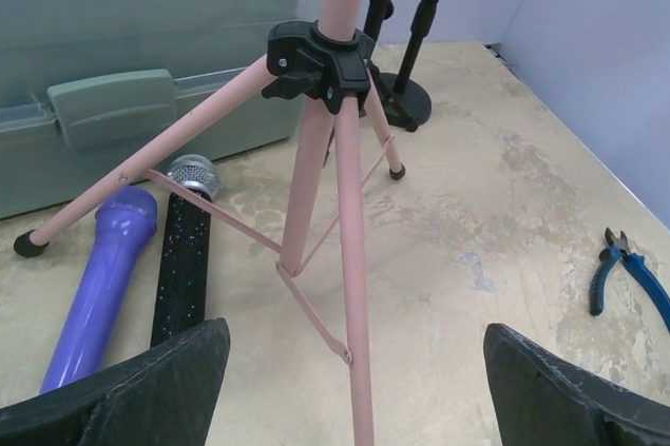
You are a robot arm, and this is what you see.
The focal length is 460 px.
Query: Quick question: the purple microphone seen at [128, 211] or the black microphone seen at [180, 294], which is farther from the gripper's fingertips? Return JSON.
Result: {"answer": "purple microphone"}
Query: The pink tripod seen at [314, 60] stays where it is. Does the black microphone seen at [180, 294] need to be moved left or right to reach it? Return JSON.
Result: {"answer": "right"}
Query: Against the purple microphone seen at [128, 211], is the pink tripod seen at [314, 60] down or up in the picture? Return JSON.
Result: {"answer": "up"}
